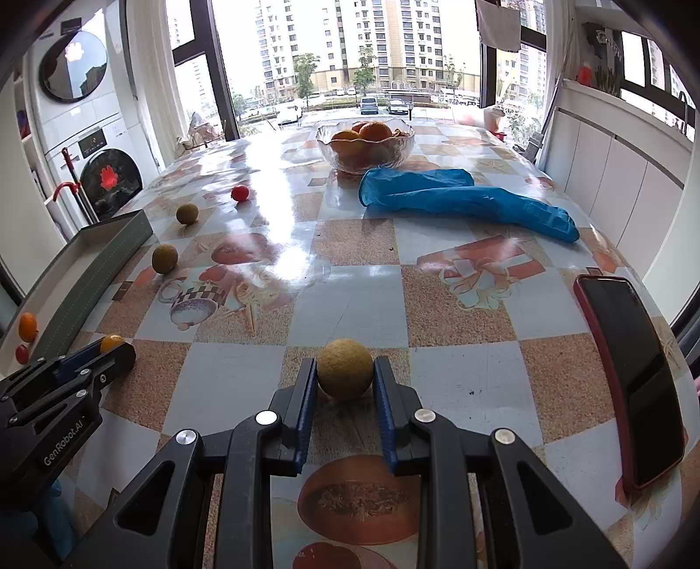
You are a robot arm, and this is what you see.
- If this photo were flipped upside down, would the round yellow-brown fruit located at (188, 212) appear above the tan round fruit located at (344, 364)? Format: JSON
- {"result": "no"}
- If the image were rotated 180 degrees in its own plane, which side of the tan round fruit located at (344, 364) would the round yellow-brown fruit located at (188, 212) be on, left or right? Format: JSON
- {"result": "right"}
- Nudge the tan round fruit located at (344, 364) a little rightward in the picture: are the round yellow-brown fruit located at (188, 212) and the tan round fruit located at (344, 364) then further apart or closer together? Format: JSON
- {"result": "further apart"}
